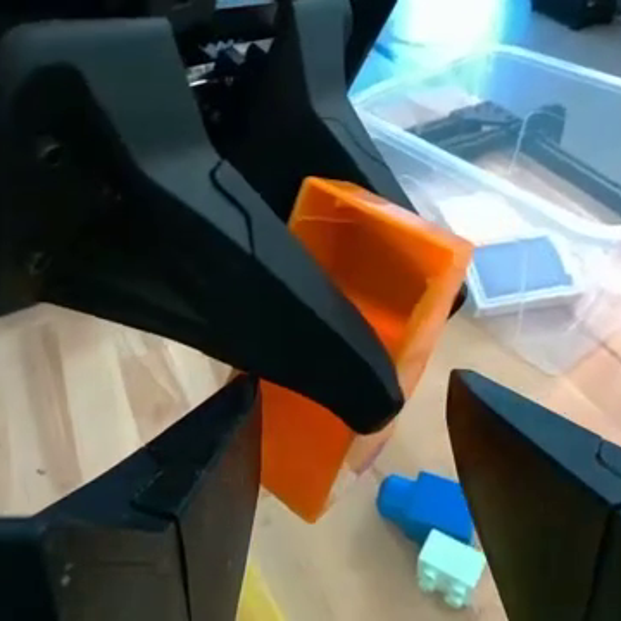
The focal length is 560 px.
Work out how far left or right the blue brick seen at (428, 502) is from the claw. Right 5.7 centimeters.
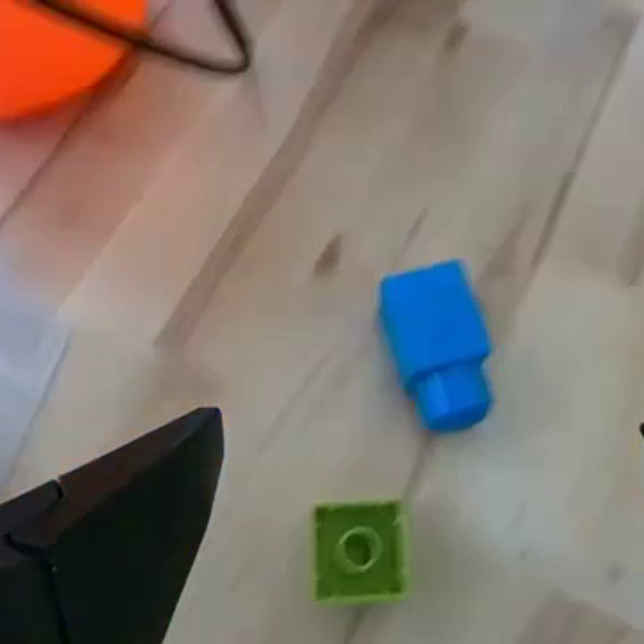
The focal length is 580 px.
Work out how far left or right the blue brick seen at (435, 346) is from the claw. Right 1.0 centimeters.
